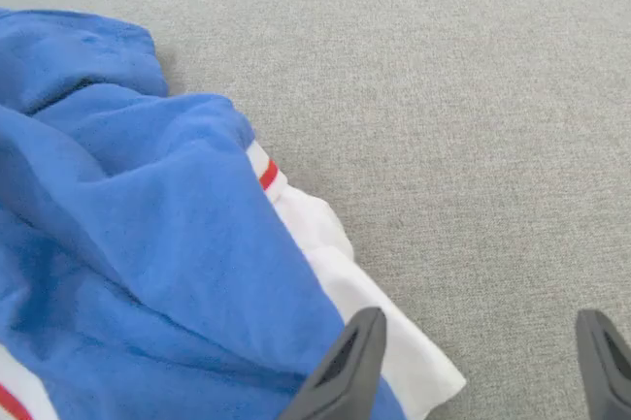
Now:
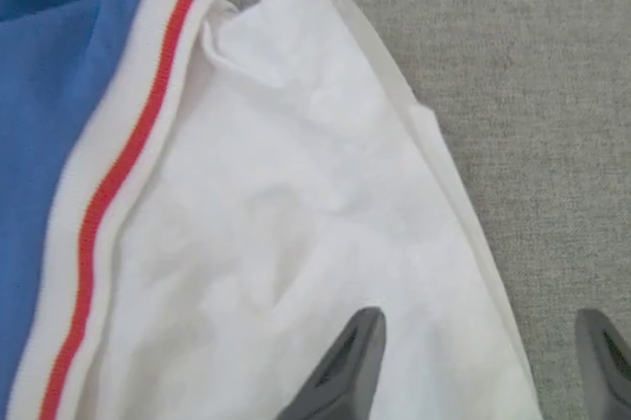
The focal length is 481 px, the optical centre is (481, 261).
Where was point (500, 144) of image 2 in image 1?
[394, 281]
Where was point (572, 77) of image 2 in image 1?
[446, 230]
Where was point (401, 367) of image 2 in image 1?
out of view
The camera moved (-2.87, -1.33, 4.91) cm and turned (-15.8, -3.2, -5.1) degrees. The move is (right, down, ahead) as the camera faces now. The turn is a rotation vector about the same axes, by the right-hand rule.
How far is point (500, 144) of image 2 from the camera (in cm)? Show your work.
Match in image 1: (394, 281)
Lens distortion: small
Without the rotation = (394, 281) rotated by (15.8, 3.2, 5.1) degrees = (424, 140)
Disparity in x = 424 - 500 = -76 px
Pixels from centre = 424 - 481 = -57 px
Depth = (focal length × move right - pixels from centre × move ahead) / disparity = (481 × (-2.87) - (-57) × 4.91) / (-76) = (-1380.47 - (-279.87)) / (-76) = -1100.6 / (-76) = 14.5 cm
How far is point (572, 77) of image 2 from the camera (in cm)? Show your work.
Match in image 1: (446, 230)
Lens distortion: small
Without the rotation = (446, 230) rotated by (15.8, 3.2, 5.1) degrees = (481, 89)
Disparity in x = 481 - 572 = -91 px
Pixels from centre = 481 - 481 = 0 px
Depth = (focal length × move right - pixels from centre × move ahead) / disparity = (481 × (-2.87) - 0 × 4.91) / (-91) = (-1380.47 - 0) / (-91) = -1380.47 / (-91) = 15.2 cm
